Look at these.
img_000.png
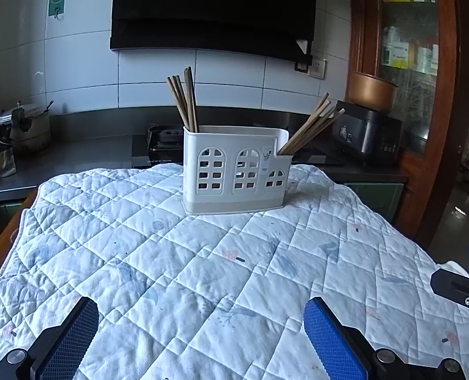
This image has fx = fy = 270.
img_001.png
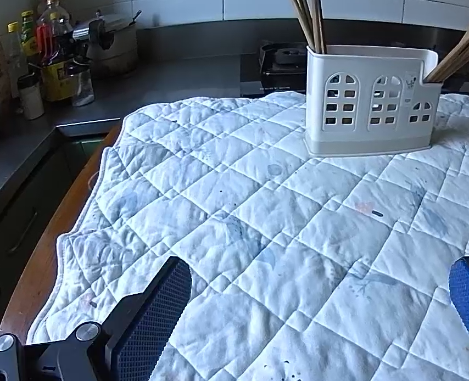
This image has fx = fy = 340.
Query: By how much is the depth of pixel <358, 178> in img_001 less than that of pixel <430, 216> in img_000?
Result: 632 millimetres.
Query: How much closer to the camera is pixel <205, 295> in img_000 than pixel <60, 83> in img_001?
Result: 481 millimetres.
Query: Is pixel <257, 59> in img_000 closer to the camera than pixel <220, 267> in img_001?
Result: No.
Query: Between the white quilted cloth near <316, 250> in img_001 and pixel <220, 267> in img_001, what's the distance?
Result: 91 millimetres.
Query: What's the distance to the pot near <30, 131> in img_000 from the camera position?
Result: 751 millimetres.
